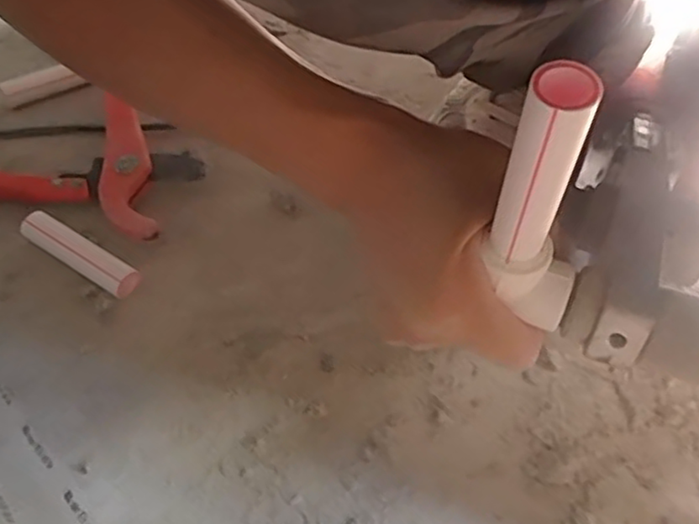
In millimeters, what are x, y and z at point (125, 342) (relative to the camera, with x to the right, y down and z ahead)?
(-134, 48, 386)

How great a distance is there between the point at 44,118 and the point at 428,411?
378mm

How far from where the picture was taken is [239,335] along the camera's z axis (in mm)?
396

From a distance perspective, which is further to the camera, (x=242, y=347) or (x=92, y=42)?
(x=242, y=347)

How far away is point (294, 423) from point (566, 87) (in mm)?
238

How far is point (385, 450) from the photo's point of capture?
353 millimetres

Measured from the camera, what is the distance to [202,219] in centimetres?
44.8

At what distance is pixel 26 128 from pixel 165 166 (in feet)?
0.462

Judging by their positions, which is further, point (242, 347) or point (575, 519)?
point (242, 347)

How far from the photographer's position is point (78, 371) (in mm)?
371

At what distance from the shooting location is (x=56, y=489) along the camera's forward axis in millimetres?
321

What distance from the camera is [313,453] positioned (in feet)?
1.152

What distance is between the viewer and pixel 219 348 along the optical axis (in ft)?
1.275

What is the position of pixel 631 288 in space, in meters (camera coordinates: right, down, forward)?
(0.110, 0.010, 0.262)

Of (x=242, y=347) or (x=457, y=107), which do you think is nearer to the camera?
(x=242, y=347)

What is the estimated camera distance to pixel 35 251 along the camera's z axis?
16.52 inches

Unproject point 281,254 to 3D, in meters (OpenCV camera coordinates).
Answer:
(-0.046, -0.005, 0.438)

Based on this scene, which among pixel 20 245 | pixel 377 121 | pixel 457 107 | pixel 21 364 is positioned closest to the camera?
pixel 377 121

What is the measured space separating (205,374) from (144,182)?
0.148 meters

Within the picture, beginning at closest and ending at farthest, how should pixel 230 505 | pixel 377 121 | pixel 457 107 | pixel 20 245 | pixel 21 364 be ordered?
pixel 377 121
pixel 230 505
pixel 21 364
pixel 20 245
pixel 457 107

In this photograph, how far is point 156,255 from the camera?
0.426 meters

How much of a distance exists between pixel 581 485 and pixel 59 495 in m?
0.268

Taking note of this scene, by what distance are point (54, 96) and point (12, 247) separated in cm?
16.2
